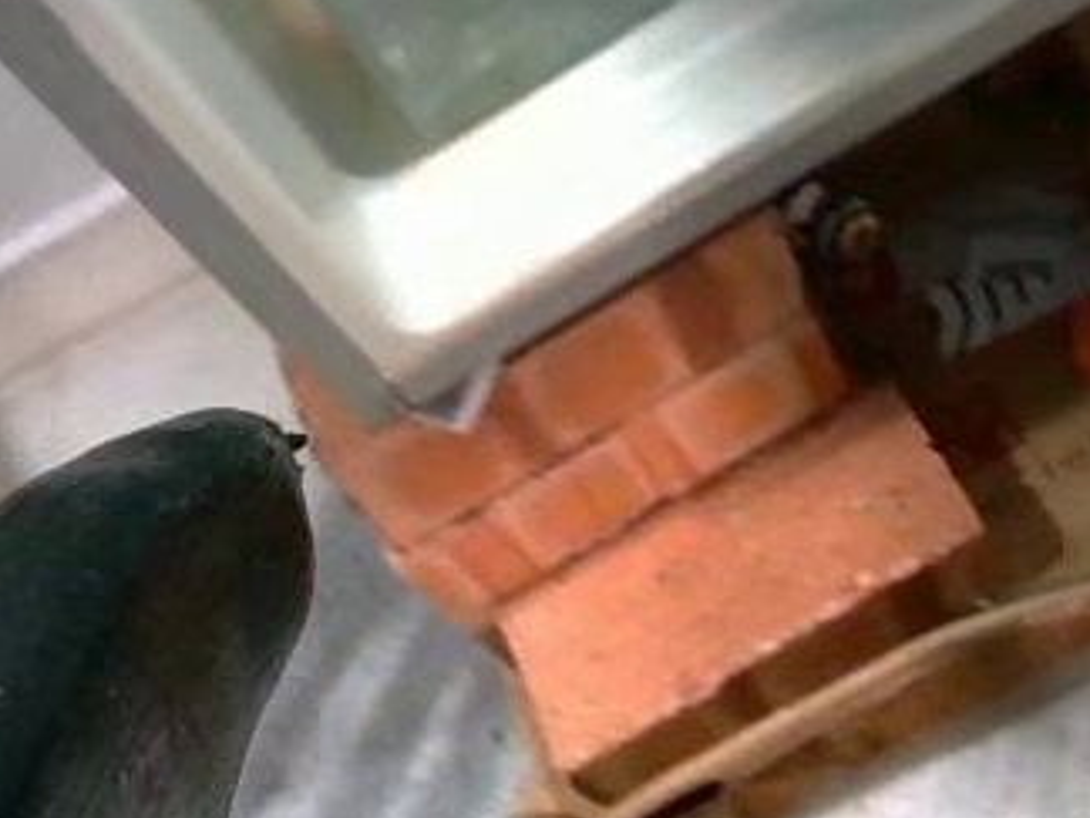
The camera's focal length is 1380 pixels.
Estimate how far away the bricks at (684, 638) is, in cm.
55.9
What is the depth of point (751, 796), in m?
0.577
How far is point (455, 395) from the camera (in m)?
0.502
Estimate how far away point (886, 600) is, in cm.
54.8
